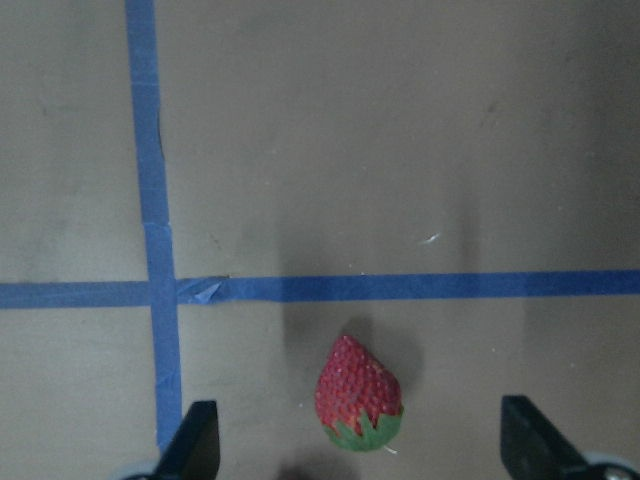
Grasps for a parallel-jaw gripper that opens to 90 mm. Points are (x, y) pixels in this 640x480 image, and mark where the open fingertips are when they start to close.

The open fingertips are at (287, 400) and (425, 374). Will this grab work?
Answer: Yes

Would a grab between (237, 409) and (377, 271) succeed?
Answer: No

